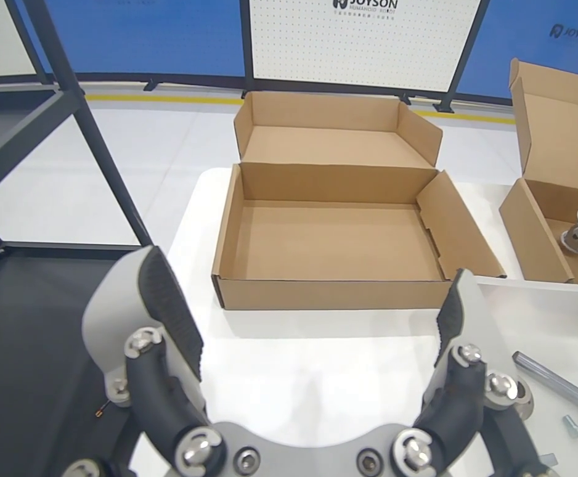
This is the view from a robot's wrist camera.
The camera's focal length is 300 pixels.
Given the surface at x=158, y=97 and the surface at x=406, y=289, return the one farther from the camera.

surface at x=158, y=97

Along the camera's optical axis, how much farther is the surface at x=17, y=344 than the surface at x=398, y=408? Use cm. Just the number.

22.2

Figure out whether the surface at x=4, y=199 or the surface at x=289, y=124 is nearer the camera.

surface at x=289, y=124

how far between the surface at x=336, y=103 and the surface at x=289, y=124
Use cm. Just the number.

9.9

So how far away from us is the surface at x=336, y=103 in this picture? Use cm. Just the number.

59.5

